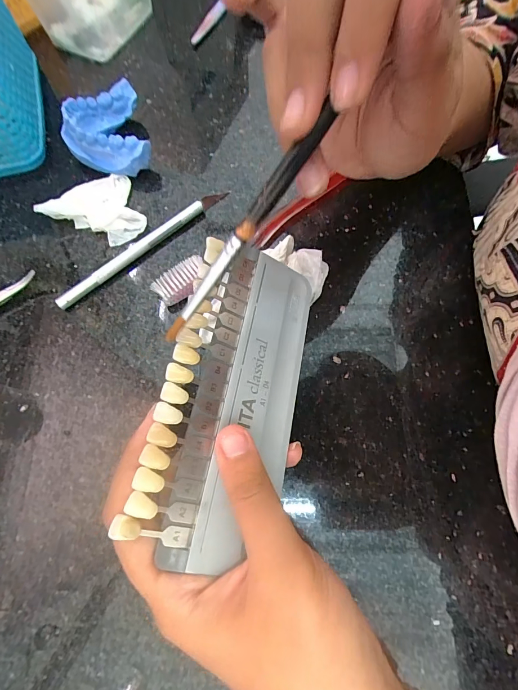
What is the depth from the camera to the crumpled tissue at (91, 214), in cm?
23.8
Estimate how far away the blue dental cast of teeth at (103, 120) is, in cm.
24.9
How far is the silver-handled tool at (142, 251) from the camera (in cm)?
23.2
